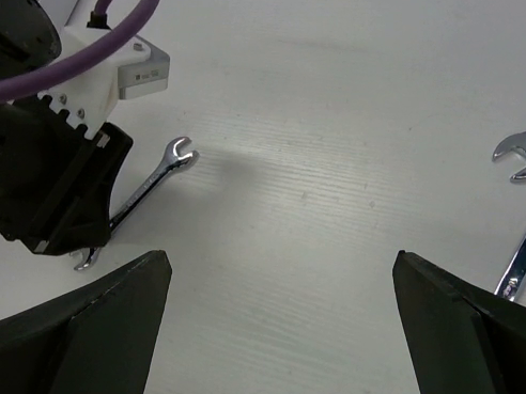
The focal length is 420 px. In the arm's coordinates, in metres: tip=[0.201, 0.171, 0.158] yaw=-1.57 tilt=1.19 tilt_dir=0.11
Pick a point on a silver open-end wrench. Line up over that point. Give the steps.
Silver open-end wrench: at (176, 161)
Spot straight below the gripper: (339, 301)
Gap right in the image ≈ -0.137 m
Gap up in the image ≈ 0.122 m
Image right, in the arm's axes = (cos(yaw), sin(yaw)) = (cos(-1.57), sin(-1.57)) = (0.001, -1.000)
Image up, in the arm's axes = (-sin(yaw), cos(yaw)) = (1.000, 0.001)
Move = gap right × image right + gap up × image up = -0.137 × (0.001, -1.000) + 0.122 × (1.000, 0.001) = (0.122, 0.137) m
New position = tip + move = (0.201, 0.171) + (0.122, 0.137) = (0.323, 0.308) m
Length of the move = √(0.122² + 0.137²) = 0.183 m
Lined up before moving (within 0.02 m)? 0.183 ≥ 0.02, so no
